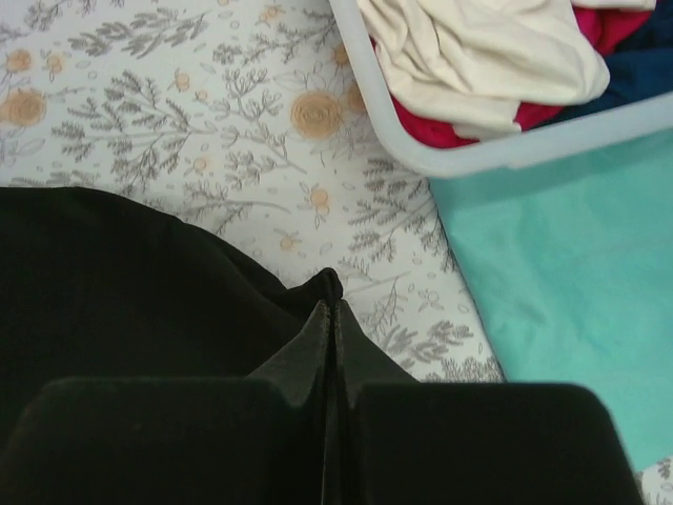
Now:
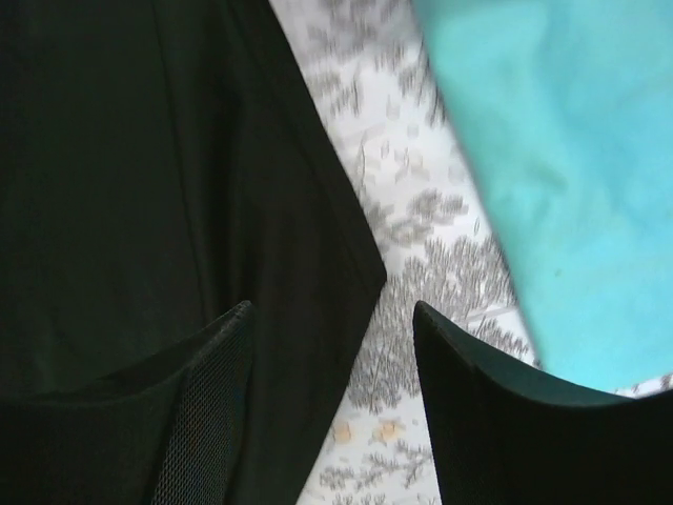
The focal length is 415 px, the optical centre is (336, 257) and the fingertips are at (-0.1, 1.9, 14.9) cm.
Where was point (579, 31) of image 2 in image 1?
[544, 218]
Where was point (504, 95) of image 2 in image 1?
[499, 256]
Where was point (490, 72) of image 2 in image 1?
[488, 240]
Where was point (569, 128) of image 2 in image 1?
[544, 281]
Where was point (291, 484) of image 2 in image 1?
out of view
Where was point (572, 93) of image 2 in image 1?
[543, 257]
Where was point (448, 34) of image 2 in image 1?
[460, 216]
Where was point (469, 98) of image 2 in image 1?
[474, 256]
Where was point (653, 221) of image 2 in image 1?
[607, 347]
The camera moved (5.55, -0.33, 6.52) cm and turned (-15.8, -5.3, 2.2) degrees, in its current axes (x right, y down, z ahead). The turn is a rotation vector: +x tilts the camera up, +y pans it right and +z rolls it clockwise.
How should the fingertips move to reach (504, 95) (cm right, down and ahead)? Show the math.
Same point in image 1: (499, 256)
Lens distortion: small
Corrected for the turn = (499, 256) rotated by (15.8, 5.3, -2.2) degrees = (551, 128)
Shift in x = 551 − 504 = 47 px
Pixels from centre = 551 − 336 = 215 px
Depth = (focal length × move right − pixels from centre × move ahead) ÷ shift = (415 × 5.55 − 215 × 6.52) ÷ 47 = (2303.25 − 1401.8) ÷ 47 = 901.45 ÷ 47 = 19.2 cm
Right of the camera = (x − centre x) × depth ÷ focal length = (504 − 336) × 19.2 ÷ 415 = 7.8 cm
Down from the camera = (y − centre y) × depth ÷ focal length = (95 − 257) × 19.2 ÷ 415 = -7.5 cm
From the fingertips = (right, down, depth) − fingertips = (7.8, -7.5, 19.2) − (-0.1, 1.9, 14.9) = (7.9, -9.4, 4.3) cm
If I closed now, would that point be between the fingertips? no
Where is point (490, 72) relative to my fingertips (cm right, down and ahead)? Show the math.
Same point in image 1: (488, 240)
Lens distortion: small
Corrected for the turn = (488, 240) rotated by (15.8, 5.3, -2.2) degrees = (540, 110)
Shift in x = 540 − 490 = 50 px
Pixels from centre = 540 − 336 = 204 px
Depth = (focal length × move right − pixels from centre × move ahead) ÷ shift = (415 × 5.55 − 204 × 6.52) ÷ 50 = (2303.25 − 1330.08) ÷ 50 = 973.17 ÷ 50 = 19.5 cm
Right of the camera ≈ 7.3 cm
Down from the camera ≈ -8.8 cm
From the fingertips = (right, down, depth) − fingertips = (7.3, -8.8, 19.5) − (-0.1, 1.9, 14.9) = (7.4, -10.7, 4.6) cm
If I closed now, would that point be between the fingertips? no
